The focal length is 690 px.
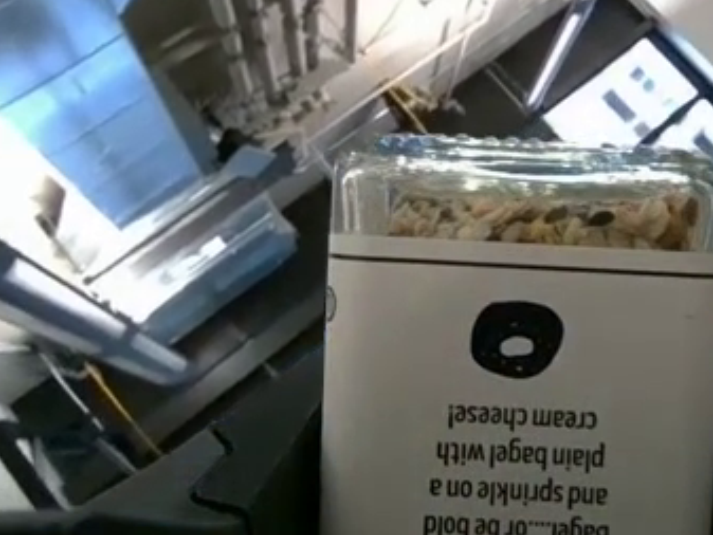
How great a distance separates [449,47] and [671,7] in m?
1.620

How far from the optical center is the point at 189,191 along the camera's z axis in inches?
138.16

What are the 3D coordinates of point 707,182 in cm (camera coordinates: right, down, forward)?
(3.7, -0.9, 6.8)

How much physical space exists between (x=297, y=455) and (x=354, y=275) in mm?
20

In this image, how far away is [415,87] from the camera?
486.6cm

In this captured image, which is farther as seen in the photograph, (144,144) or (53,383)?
(53,383)

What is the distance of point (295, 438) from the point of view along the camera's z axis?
0.074 m

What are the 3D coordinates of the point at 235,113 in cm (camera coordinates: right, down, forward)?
(-62.6, -82.4, 374.4)

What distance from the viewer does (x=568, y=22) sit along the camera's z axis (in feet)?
15.343

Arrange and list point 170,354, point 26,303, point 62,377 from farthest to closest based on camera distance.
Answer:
1. point 62,377
2. point 170,354
3. point 26,303

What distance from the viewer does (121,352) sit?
12.073ft

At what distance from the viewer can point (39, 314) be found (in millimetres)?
2740

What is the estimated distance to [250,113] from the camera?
12.516ft

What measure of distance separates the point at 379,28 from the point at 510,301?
419.8cm

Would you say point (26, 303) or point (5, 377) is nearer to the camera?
point (26, 303)

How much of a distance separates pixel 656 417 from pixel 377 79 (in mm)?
4492

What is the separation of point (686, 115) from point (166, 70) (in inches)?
137.59

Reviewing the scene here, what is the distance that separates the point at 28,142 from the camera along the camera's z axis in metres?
2.337

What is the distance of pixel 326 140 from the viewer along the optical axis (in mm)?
4676

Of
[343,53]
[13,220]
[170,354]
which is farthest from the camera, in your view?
[170,354]

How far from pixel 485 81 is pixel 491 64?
6.01 inches

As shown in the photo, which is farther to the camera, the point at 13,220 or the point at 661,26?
the point at 661,26

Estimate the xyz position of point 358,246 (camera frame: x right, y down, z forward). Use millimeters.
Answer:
(0, -2, 72)
